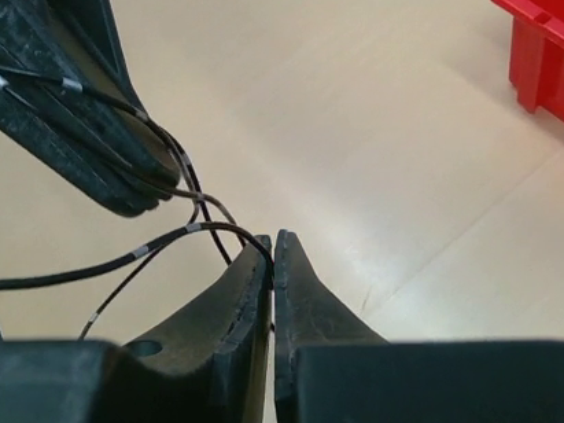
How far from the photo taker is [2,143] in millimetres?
490

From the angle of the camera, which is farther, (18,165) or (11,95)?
(18,165)

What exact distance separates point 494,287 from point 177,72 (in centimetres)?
30.9

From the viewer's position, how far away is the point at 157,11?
0.512 m

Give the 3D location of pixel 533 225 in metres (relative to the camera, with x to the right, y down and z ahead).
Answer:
(0.144, 0.008, 0.307)

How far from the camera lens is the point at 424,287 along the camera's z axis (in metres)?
0.311

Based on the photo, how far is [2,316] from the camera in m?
0.396

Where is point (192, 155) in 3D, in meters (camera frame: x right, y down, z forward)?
(-0.068, -0.043, 0.413)

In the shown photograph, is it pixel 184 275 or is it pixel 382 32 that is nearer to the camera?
pixel 184 275

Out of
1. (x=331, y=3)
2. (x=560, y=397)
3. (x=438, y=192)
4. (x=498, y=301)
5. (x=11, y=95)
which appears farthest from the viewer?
(x=331, y=3)

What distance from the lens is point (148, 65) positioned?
479mm

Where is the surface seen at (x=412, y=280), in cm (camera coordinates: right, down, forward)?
(7.5, 4.0, 31.5)

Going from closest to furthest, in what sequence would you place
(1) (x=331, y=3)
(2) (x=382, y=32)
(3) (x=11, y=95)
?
(3) (x=11, y=95)
(2) (x=382, y=32)
(1) (x=331, y=3)

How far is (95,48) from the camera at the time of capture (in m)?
0.126

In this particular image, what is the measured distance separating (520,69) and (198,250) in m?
0.237

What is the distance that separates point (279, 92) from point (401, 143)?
10.9 centimetres

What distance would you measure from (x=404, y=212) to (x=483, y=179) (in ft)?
0.172

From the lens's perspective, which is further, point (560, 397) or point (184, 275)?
point (184, 275)

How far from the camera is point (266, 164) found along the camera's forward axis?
387 millimetres

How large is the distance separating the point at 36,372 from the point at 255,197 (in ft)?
1.126

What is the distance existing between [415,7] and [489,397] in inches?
16.79

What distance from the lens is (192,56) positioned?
1.528 feet

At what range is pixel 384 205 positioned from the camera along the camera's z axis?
343 millimetres
